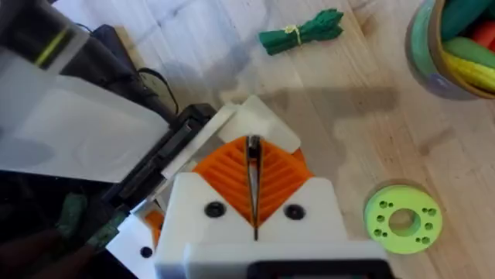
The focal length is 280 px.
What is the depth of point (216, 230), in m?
0.122
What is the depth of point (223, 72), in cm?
38.3
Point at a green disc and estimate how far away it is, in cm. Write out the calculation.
Pixel: (407, 240)
Edge pixels: (403, 185), (403, 253)
Size in pixels = 253 - 185 = 68 px
Real size: about 8.9 cm
Depth = focal length * real size / size in pixels = 280 * 8.9 / 68 = 36.6 cm
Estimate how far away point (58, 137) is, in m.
0.147
